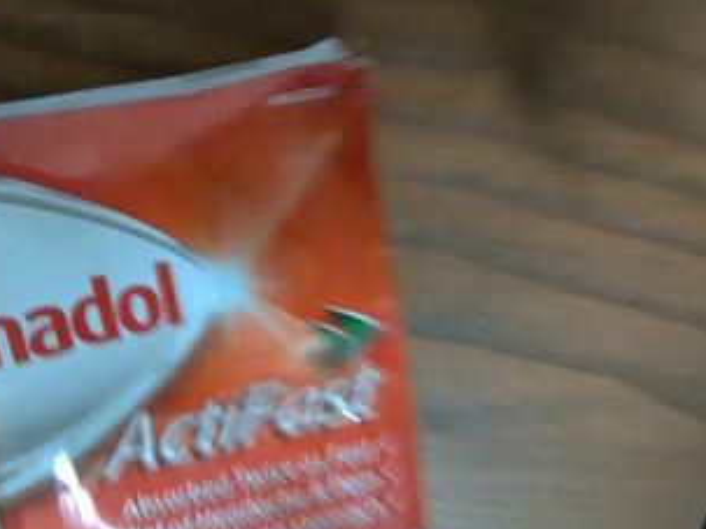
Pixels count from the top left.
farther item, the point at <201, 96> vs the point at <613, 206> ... the point at <613, 206>
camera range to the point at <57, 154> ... 94 millimeters
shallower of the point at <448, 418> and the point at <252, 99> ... the point at <252, 99>
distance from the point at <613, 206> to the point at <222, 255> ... 81 millimeters
